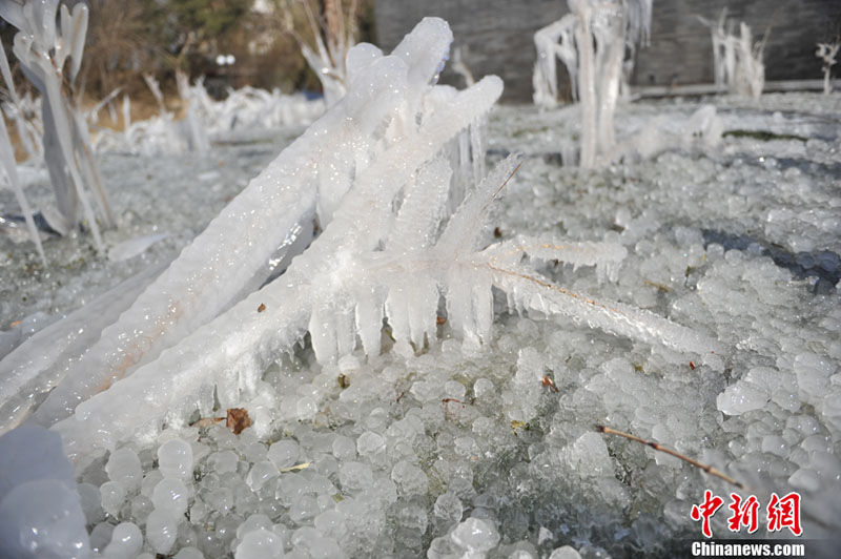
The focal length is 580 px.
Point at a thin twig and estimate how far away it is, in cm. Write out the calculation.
Pixel: (674, 454)
Edges: (596, 426), (746, 488)
Apparent span = sqrt((746 - 596)**2 + (488 - 426)**2) = 162 px
Physical span ~ 8.4 cm
Distance = focal length * physical span / apparent span = 580 * 8.4 / 162 = 30.1 cm
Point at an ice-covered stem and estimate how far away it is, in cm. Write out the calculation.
Pixel: (282, 303)
Edges: (77, 457), (499, 91)
Apparent span = sqrt((499 - 77)**2 + (457 - 91)**2) = 559 px
Physical span ~ 38.4 cm
Distance = focal length * physical span / apparent span = 580 * 38.4 / 559 = 39.8 cm
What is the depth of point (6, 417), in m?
0.378
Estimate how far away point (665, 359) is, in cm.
41.8
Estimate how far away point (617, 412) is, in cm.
37.5
